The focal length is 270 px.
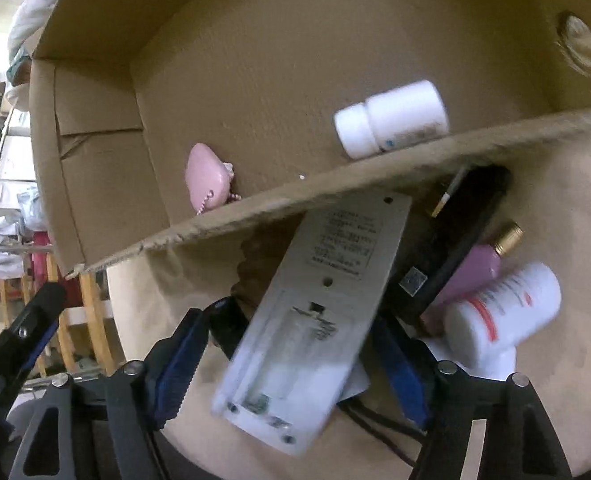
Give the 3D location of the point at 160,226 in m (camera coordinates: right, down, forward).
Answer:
(-0.108, -0.011, 0.200)

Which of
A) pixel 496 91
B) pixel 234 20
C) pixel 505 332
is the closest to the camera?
pixel 505 332

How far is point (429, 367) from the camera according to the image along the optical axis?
7.2 cm

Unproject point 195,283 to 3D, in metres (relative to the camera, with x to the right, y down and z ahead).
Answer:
(-0.071, 0.031, 0.184)

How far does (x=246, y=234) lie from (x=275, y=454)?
156mm

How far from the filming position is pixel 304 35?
121 mm

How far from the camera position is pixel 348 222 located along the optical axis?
11.0 centimetres

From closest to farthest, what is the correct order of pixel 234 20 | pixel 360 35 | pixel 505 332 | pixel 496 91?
pixel 505 332 < pixel 496 91 < pixel 360 35 < pixel 234 20

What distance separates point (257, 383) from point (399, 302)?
0.212 feet

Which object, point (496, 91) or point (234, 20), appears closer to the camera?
point (496, 91)

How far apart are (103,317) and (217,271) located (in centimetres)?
142.9

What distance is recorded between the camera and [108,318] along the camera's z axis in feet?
3.89

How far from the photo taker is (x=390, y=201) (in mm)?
111

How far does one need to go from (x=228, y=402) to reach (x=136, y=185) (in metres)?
0.17

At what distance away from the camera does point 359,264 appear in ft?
0.33

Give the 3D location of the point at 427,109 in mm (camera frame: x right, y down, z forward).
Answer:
(52, -51, 90)

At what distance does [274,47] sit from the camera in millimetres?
131

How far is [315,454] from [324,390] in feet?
0.31

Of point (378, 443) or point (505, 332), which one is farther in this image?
point (378, 443)

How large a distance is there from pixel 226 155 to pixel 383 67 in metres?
0.11

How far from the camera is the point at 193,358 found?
9.4 cm

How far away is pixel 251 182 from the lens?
0.16m

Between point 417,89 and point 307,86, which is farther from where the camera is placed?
point 307,86
